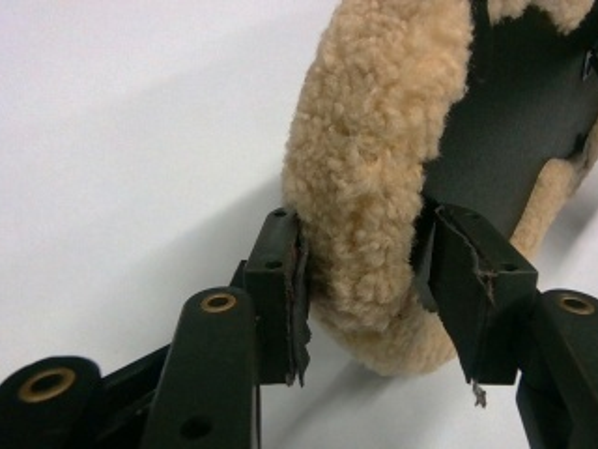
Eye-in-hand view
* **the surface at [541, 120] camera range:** 13 centimeters
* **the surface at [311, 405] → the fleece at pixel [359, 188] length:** 9 centimeters
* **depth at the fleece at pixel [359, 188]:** 8 centimeters
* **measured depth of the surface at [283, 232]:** 9 centimeters
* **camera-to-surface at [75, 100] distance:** 23 centimeters
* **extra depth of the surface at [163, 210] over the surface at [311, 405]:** 5 centimeters
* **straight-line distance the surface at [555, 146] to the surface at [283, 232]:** 13 centimeters
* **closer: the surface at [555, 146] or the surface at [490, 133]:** the surface at [490, 133]
